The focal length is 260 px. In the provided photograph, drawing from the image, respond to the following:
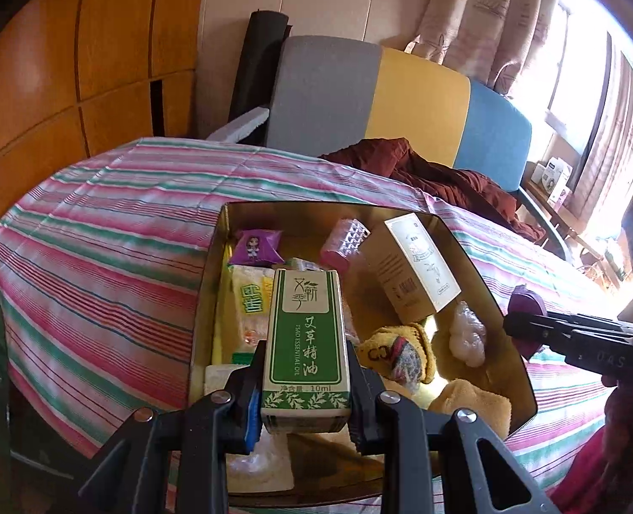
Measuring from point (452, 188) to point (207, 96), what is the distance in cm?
124.7

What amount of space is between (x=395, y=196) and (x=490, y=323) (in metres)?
0.288

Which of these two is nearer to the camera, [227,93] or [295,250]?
[295,250]

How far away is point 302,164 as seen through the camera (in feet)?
1.585

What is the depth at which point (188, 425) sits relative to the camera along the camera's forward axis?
5.6 centimetres

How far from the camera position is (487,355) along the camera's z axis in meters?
0.219

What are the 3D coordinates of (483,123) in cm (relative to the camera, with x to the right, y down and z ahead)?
(68.5, -56.1, 79.9)

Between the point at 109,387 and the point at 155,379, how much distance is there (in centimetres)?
4.8

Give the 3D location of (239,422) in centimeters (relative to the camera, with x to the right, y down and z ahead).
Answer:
(-2.3, 4.9, 6.4)

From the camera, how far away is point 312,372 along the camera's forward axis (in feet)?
0.276

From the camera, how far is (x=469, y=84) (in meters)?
0.739

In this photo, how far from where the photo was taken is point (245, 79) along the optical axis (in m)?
0.882

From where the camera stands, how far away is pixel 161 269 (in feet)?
0.830

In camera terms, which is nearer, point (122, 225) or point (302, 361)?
point (302, 361)

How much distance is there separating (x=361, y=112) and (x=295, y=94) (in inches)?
10.14

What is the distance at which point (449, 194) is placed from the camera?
56.7cm
